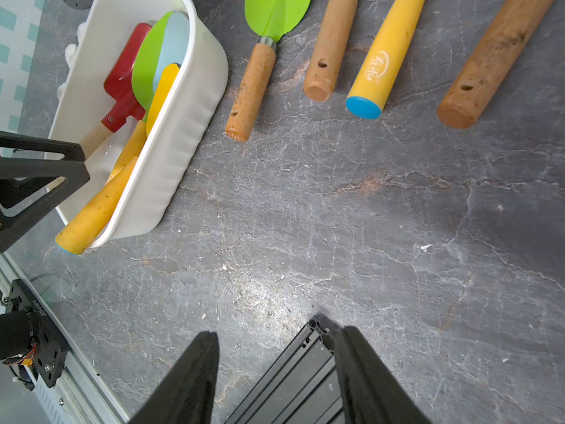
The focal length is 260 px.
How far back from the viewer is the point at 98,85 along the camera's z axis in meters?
0.299

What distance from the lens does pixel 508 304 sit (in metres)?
0.161

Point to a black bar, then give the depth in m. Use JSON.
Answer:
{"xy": [296, 378], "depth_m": 0.200}

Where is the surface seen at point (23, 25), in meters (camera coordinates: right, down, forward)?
(-0.522, -0.350, 0.492)

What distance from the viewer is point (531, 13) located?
5.64 inches

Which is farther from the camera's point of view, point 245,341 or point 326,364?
point 245,341

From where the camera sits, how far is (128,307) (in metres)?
0.321

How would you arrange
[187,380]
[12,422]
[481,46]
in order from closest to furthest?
[187,380] < [481,46] < [12,422]

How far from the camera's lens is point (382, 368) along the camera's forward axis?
0.257 ft

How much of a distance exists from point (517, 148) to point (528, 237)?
5.1cm

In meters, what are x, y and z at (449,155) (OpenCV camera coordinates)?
(0.114, -0.036, 0.177)

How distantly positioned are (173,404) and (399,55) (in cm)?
20.7

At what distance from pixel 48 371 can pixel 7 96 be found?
20.15 inches

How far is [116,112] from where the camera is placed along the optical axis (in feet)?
0.981

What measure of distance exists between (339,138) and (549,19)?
0.455 ft

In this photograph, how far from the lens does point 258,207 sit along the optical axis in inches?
9.50

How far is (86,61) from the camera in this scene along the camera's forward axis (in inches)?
11.03
